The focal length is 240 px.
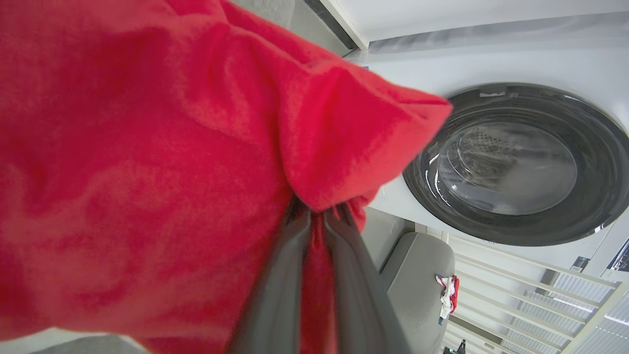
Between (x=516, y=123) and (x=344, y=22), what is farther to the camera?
(x=344, y=22)

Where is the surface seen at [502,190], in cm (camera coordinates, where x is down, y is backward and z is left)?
(4.1, -62.4, -50.3)

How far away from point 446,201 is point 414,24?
0.518 meters

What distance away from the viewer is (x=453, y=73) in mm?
570

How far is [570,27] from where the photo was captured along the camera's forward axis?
1.367 feet

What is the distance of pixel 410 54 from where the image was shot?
2.116 ft

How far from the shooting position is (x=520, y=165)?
557 mm

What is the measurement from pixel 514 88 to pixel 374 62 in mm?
365

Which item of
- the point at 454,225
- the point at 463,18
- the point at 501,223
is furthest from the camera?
the point at 454,225

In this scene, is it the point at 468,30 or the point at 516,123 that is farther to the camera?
the point at 468,30

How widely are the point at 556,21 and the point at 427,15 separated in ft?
0.873

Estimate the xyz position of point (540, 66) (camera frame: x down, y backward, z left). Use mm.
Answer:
(-216, -453, -449)

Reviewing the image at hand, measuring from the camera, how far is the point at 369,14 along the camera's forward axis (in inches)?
27.10

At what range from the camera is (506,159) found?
570 mm

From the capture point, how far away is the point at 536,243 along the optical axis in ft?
1.963

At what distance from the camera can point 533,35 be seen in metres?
0.457

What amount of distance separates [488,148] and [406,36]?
396 mm

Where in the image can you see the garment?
(147, 172)
